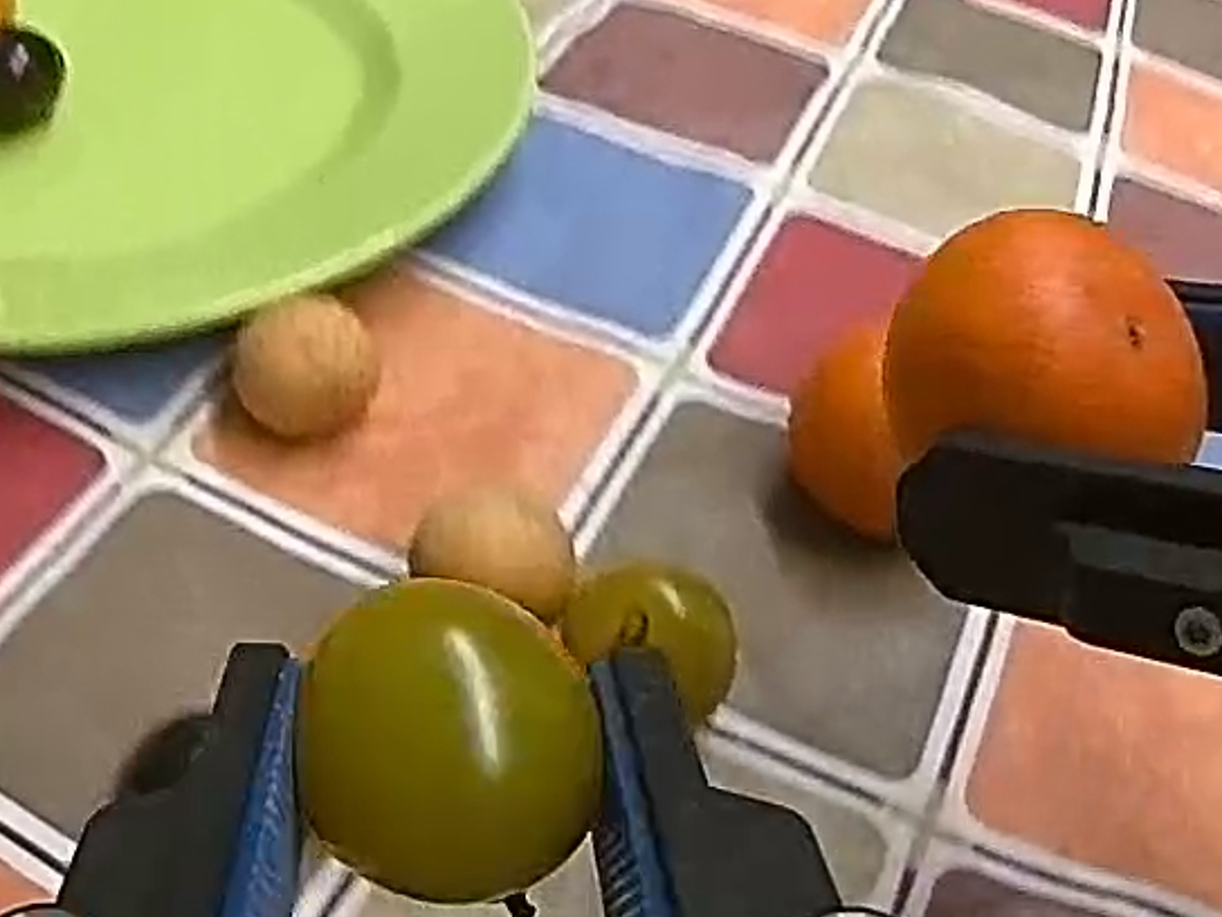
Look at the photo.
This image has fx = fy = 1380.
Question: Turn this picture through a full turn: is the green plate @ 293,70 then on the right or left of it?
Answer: Left.

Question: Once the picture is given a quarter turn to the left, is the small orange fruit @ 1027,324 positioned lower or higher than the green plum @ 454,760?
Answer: Higher.

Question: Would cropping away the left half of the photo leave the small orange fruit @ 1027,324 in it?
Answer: Yes.

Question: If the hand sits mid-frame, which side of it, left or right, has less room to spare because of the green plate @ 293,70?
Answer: Left.

